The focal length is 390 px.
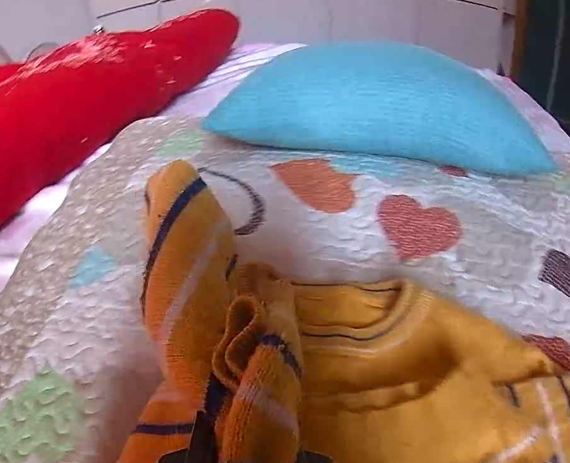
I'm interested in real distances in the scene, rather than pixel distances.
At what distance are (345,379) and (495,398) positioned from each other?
9.9cm

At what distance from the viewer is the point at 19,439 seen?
0.667ft

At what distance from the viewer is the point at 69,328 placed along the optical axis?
0.291 m

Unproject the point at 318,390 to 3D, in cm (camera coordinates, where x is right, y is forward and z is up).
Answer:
(2.2, 22.4, -9.6)

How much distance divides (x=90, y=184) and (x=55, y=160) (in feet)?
0.325

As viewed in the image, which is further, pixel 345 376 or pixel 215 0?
pixel 215 0

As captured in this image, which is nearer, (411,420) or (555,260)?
(411,420)

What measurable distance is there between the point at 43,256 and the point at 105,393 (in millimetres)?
207

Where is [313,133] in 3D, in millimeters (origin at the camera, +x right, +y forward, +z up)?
(34, 452, 117)

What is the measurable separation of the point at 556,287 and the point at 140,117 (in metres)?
0.675

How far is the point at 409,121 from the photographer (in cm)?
42.5

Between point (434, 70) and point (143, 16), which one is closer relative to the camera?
point (434, 70)

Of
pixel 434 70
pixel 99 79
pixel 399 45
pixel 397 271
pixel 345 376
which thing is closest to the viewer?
pixel 345 376

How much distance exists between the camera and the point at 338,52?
0.472 m

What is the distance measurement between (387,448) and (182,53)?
0.836 metres

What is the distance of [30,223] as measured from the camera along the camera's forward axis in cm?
43.5

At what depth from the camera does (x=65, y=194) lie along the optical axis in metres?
0.466

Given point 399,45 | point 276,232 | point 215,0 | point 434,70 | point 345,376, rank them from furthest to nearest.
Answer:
point 215,0 > point 399,45 > point 434,70 > point 276,232 > point 345,376

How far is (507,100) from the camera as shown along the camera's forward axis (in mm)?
431

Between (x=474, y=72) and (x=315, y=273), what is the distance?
375 mm

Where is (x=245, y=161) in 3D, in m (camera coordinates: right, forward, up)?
(-0.047, 0.473, 0.087)

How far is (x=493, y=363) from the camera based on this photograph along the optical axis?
0.223 metres

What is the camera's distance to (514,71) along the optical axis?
2195 millimetres
